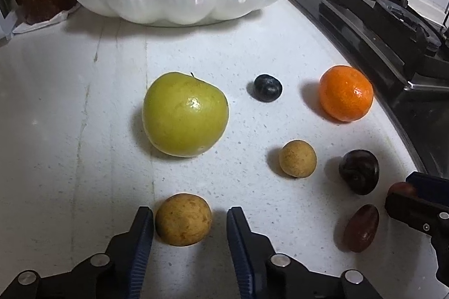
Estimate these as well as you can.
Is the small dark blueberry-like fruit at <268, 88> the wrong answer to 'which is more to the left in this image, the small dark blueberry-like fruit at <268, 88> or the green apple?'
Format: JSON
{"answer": "yes"}
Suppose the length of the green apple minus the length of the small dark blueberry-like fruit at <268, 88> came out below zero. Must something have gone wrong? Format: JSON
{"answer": "yes"}
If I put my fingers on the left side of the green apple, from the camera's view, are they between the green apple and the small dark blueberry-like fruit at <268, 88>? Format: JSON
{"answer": "no"}
